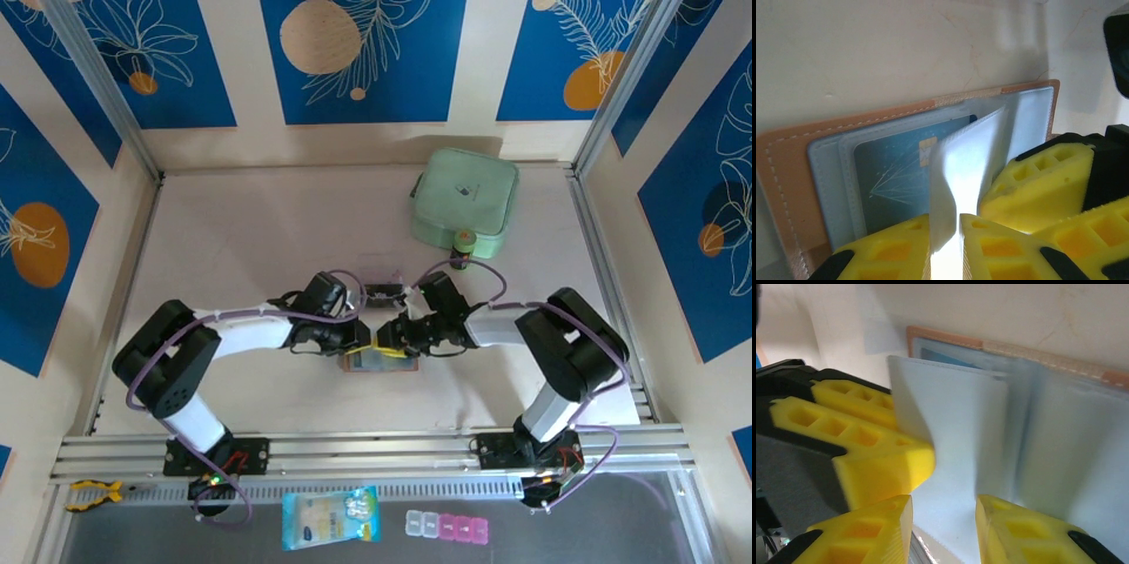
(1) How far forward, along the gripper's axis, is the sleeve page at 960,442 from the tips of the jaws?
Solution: 7 millimeters
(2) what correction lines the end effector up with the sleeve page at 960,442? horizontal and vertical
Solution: right by 6 millimeters, up by 26 millimeters
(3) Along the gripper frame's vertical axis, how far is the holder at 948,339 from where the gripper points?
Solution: up by 60 millimeters
